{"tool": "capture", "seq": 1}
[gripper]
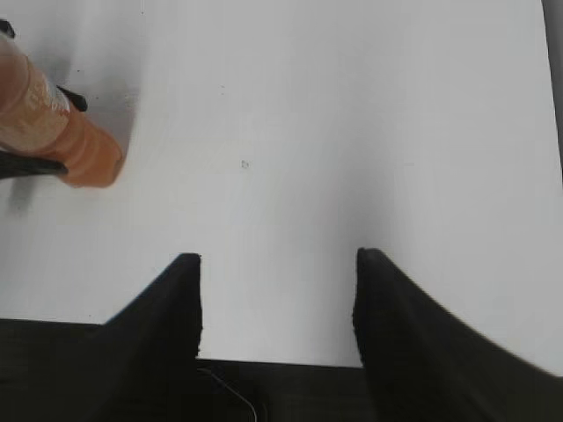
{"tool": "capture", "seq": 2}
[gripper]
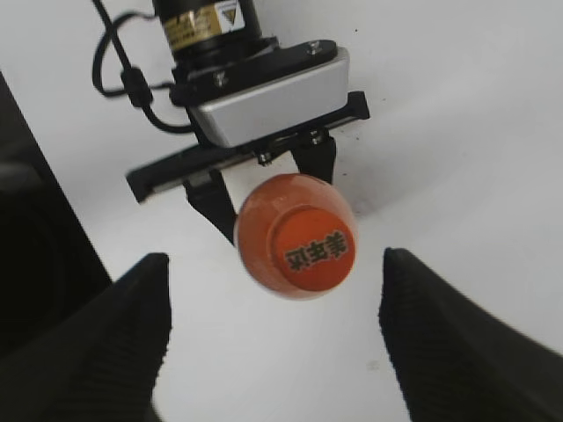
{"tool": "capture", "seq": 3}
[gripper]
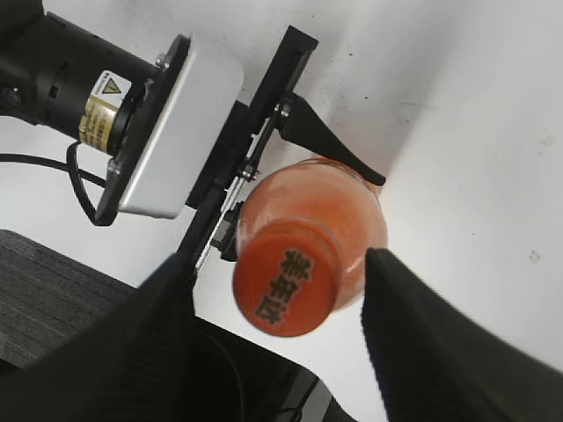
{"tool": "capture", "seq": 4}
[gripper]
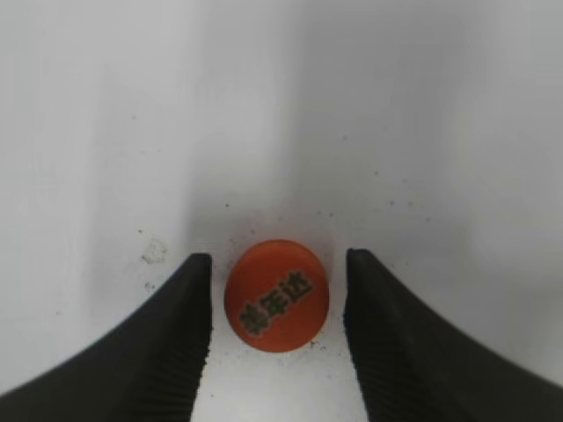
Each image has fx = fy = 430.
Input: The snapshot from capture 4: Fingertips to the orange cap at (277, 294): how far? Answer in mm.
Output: It measures 13 millimetres.
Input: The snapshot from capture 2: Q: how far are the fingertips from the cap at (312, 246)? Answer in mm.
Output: 29 millimetres from the fingertips.
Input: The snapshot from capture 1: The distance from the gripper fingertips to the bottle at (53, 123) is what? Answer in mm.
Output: Around 264 millimetres, I'd say.
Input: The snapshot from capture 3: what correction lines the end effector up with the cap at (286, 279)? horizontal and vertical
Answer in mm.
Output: Move the gripper 2 millimetres to the right and 7 millimetres up.
